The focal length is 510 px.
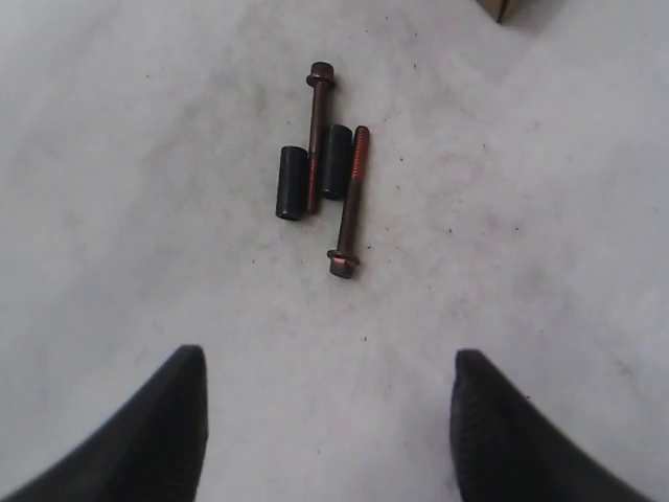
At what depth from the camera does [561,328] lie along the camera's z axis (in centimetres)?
24.6

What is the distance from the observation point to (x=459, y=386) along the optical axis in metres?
0.115

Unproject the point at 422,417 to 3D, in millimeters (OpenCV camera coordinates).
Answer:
(43, 92, 257)

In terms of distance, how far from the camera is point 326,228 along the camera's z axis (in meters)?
0.275

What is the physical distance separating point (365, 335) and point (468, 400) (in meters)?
0.157

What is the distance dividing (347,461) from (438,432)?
4.8cm

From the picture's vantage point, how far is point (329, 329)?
0.879 ft

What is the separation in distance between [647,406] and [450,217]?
120 millimetres

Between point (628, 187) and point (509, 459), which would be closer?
point (509, 459)

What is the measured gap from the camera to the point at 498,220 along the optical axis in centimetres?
25.8

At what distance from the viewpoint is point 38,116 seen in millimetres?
326

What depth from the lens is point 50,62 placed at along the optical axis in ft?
1.076

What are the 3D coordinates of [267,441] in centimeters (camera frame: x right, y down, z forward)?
(-3.6, 11.0, 27.3)

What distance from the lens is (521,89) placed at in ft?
0.852

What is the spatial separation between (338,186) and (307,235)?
0.100ft

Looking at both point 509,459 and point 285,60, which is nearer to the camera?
point 509,459

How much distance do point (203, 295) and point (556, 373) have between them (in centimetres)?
18.2

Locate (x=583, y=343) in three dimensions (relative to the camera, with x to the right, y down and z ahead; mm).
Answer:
(114, 52, 242)

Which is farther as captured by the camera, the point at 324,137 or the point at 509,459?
the point at 324,137

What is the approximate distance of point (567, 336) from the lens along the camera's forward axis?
9.64 inches

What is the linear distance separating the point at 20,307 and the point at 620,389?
1.081 feet
